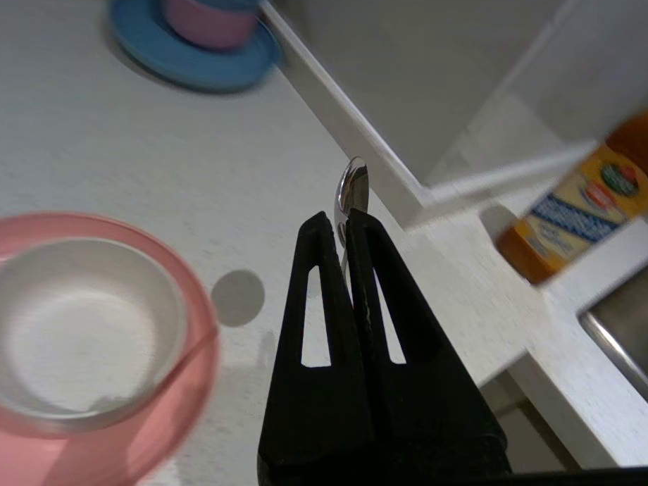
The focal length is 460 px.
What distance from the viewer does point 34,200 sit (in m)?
0.356

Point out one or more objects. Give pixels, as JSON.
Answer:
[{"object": "orange sauce bottle", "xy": [607, 194]}, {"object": "metal spoon", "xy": [351, 188]}, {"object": "cream bowl", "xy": [72, 335]}, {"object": "pink plate", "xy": [170, 406]}, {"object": "white counter", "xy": [72, 153]}, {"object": "pink cup", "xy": [198, 33]}]

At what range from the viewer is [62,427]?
10.08 inches

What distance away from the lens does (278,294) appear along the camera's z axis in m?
0.389

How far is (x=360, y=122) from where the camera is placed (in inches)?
21.25

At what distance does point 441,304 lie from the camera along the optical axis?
451 millimetres
